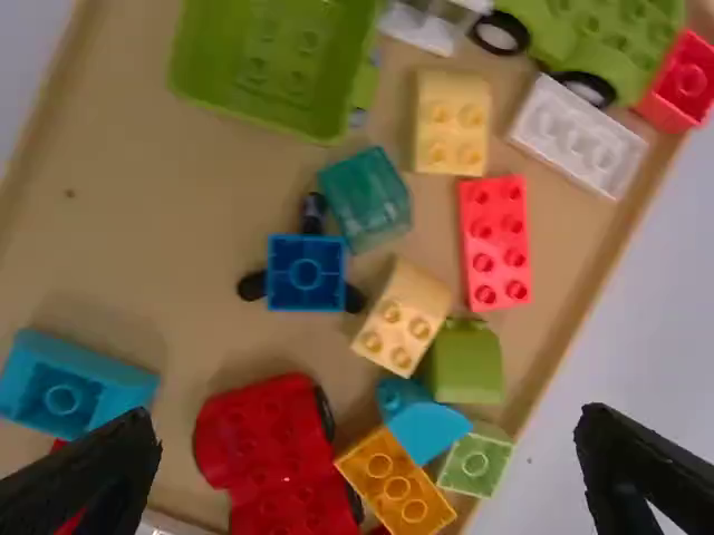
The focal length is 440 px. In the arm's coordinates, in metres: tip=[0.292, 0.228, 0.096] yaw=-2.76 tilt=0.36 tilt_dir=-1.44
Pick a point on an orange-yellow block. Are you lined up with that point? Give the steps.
Orange-yellow block: at (396, 479)
Spot straight below the gripper: (344, 314)
Error right in the image ≈ 0.024 m
Error up in the image ≈ -0.080 m
Image right, in the arm's axes = (cos(yaw), sin(yaw)) = (cos(-2.76), sin(-2.76)) = (-0.928, -0.372)
Image up, in the arm's axes = (-sin(yaw), cos(yaw)) = (0.372, -0.928)
Move = error right × image right + error up × image up = 0.024 × (-0.928, -0.372) + (-0.080) × (0.372, -0.928) = (-0.052, 0.065) m
Goal = tip + move = (0.292, 0.228) + (-0.052, 0.065) = (0.240, 0.293) m
Distance to move = √((-0.052)² + 0.065²) = 0.083 m
Lined up (within 0.02 m)? 0.083 ≥ 0.02, so no
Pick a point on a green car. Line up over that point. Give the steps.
Green car: at (608, 39)
Spot straight below the gripper: (344, 314)
Error right in the image ≈ 0.114 m
Error up in the image ≈ 0.125 m
Image right, in the arm's axes = (cos(yaw), sin(yaw)) = (cos(-2.76), sin(-2.76)) = (-0.928, -0.372)
Image up, in the arm's axes = (-sin(yaw), cos(yaw)) = (0.372, -0.928)
Move = error right × image right + error up × image up = 0.114 × (-0.928, -0.372) + 0.125 × (0.372, -0.928) = (-0.059, -0.158) m
Goal = tip + move = (0.292, 0.228) + (-0.059, -0.158) = (0.233, 0.070) m
Distance to move = √((-0.059)² + (-0.158)²) = 0.169 m
Lined up to begin with (within 0.02 m)? 0.169 ≥ 0.02, so no
